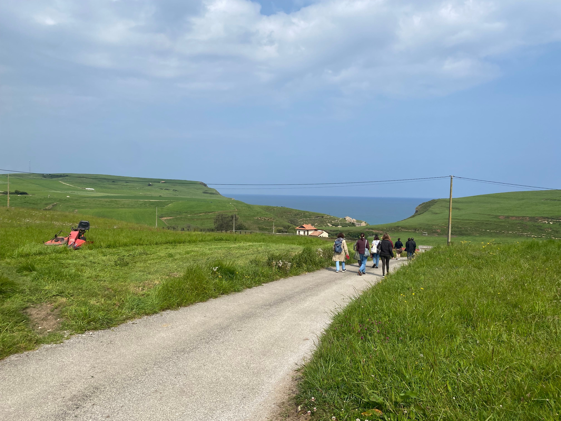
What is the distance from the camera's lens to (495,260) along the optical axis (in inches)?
504

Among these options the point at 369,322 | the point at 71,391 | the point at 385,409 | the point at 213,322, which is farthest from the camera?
the point at 213,322

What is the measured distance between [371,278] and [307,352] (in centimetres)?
895

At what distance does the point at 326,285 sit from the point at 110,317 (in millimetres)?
7109

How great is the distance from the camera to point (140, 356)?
18.3 feet

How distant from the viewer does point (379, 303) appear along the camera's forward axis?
22.9 ft

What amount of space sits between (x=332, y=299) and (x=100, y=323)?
5.74 m

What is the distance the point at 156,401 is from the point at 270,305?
4825 millimetres

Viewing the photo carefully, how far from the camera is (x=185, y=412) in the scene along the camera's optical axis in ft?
13.3

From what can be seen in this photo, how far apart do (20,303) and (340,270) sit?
12.5 metres

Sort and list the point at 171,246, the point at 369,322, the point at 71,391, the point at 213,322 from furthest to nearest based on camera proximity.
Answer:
the point at 171,246, the point at 213,322, the point at 369,322, the point at 71,391

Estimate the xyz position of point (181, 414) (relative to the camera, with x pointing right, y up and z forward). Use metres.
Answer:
(-1.14, -2.34, 4.00)

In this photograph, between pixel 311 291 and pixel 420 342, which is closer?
pixel 420 342

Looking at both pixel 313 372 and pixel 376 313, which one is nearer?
pixel 313 372

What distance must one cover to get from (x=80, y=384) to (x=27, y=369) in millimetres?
1012

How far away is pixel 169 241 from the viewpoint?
2455cm

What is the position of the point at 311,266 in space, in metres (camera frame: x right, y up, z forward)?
(1.38, -2.54, 15.74)

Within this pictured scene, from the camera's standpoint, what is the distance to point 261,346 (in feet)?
20.0

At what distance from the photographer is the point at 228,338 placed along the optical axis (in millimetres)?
6449

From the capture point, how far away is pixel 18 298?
7.11 meters

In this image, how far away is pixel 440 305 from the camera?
655 cm

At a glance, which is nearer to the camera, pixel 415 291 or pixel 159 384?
pixel 159 384

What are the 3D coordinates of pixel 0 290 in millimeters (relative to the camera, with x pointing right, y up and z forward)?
(-5905, -1686, 7367)
